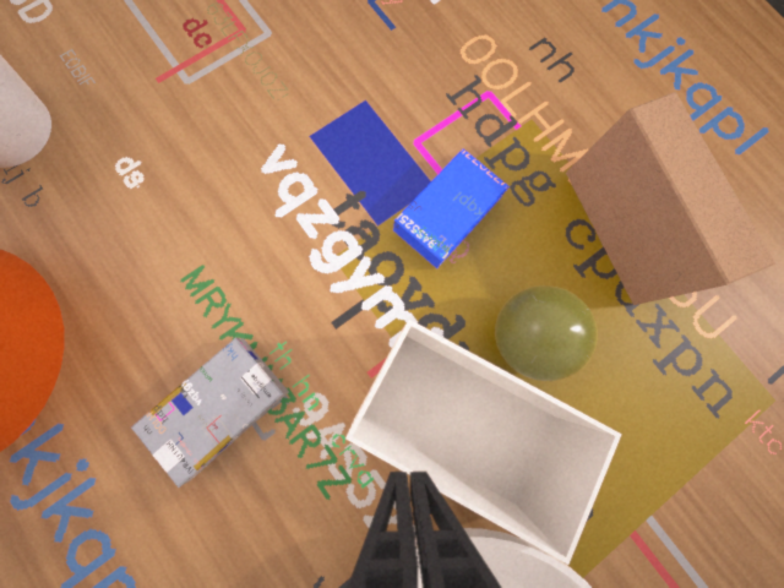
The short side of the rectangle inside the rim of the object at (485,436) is 45 millimetres.
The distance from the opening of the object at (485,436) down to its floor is 49 millimetres.
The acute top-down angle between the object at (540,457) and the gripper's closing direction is 28 degrees.
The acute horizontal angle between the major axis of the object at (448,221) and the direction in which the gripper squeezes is 48 degrees.
